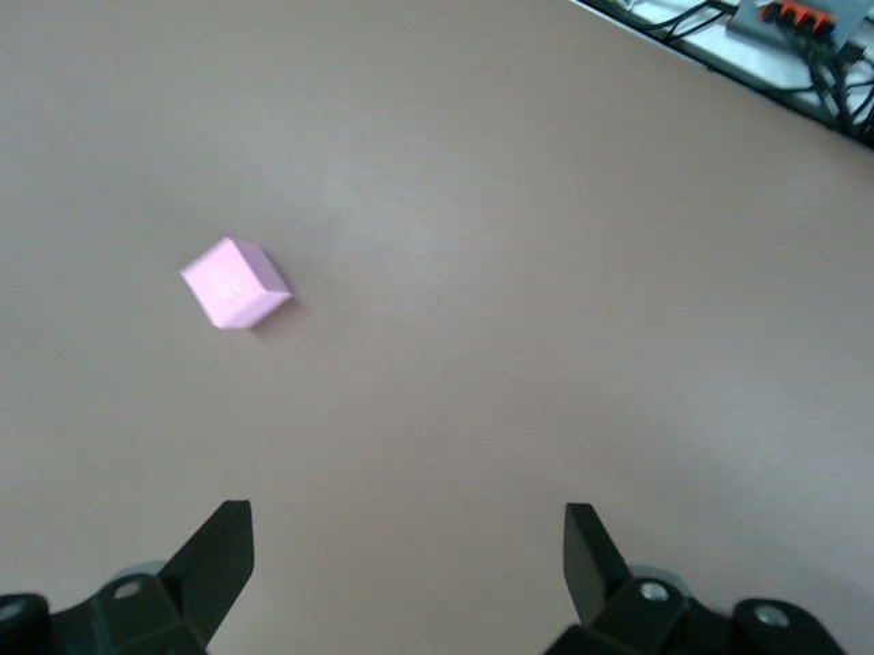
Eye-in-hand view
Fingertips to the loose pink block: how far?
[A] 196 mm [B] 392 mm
[B]

